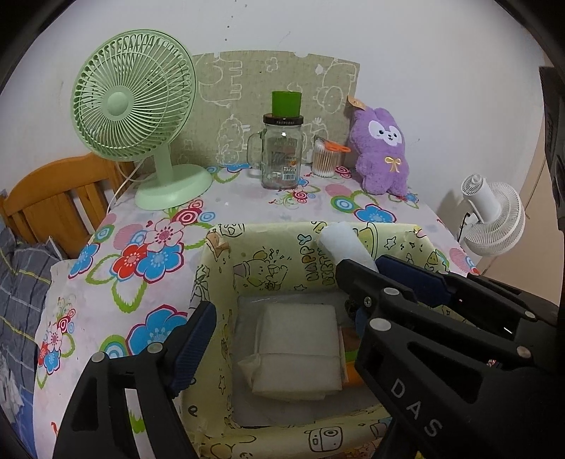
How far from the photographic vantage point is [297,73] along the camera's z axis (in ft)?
1.20

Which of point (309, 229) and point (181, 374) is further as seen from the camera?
point (309, 229)

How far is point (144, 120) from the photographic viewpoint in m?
0.21

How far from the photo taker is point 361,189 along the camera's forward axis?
0.44 m

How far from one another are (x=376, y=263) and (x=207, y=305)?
110mm

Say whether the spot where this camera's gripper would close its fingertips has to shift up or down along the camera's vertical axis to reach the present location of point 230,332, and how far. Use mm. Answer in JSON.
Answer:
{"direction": "down", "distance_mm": 37}

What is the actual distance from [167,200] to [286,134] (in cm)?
24.3

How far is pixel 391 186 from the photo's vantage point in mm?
421

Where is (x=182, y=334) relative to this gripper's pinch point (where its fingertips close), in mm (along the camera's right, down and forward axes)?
(-44, 3, -50)

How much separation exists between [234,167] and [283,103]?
8.63 inches

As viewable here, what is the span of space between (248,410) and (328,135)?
1.797 feet

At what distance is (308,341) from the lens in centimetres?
16.5

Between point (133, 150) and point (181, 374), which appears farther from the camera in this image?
point (133, 150)

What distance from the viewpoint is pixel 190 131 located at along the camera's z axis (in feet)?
1.40

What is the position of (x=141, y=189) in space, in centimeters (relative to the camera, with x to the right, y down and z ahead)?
(-29.6, -11.8, 36.7)

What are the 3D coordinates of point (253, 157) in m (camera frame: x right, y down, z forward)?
(-0.075, -0.213, 0.484)

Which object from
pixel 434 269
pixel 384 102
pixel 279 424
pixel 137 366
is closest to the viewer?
pixel 137 366

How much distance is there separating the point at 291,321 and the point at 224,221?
0.692 feet

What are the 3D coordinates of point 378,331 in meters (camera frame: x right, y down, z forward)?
(0.029, 0.026, 0.060)

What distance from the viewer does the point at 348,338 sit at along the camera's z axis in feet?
0.55

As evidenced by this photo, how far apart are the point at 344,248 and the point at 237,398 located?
0.494ft

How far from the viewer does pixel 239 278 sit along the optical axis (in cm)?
20.0

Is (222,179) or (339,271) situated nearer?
(339,271)

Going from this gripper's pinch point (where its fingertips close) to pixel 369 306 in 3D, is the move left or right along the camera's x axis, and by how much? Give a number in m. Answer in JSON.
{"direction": "right", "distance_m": 0.039}

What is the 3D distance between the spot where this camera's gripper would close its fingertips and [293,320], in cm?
5.8

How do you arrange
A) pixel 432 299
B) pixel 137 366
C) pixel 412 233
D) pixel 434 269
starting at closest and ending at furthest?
pixel 137 366
pixel 432 299
pixel 434 269
pixel 412 233

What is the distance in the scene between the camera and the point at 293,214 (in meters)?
0.35
